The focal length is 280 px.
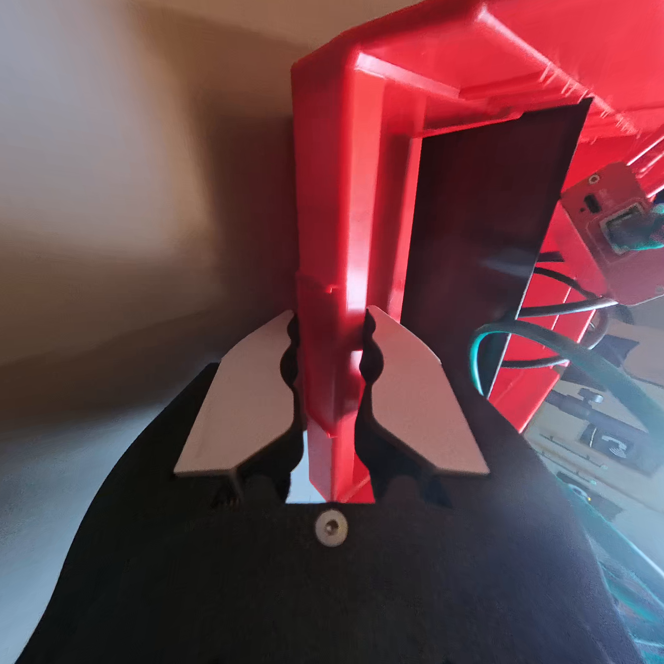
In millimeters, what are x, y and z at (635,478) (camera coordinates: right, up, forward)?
(4077, -1975, 3747)

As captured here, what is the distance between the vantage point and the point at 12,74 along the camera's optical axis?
0.07 metres

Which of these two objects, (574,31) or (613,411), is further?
(613,411)

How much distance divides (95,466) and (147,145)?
0.12 metres

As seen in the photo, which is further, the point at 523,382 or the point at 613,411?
the point at 613,411

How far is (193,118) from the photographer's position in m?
0.09

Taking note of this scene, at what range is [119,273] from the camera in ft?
0.32

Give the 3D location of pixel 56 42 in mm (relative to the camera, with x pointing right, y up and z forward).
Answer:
(-69, 72, 69)

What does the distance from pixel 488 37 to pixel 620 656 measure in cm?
11.3

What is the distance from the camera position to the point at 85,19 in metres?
0.07

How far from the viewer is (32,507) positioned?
0.10 meters

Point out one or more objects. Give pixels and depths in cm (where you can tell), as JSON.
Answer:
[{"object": "red bin", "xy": [333, 180], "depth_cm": 8.7}, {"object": "green ethernet cord", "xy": [537, 333]}, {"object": "red switch", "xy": [587, 227], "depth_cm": 12.3}]

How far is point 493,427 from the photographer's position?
7.2cm

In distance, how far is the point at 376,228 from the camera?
0.16 meters

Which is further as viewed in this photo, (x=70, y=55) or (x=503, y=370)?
(x=503, y=370)

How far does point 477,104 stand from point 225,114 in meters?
0.09

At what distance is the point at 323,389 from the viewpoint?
0.13 m

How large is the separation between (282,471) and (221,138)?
0.11m
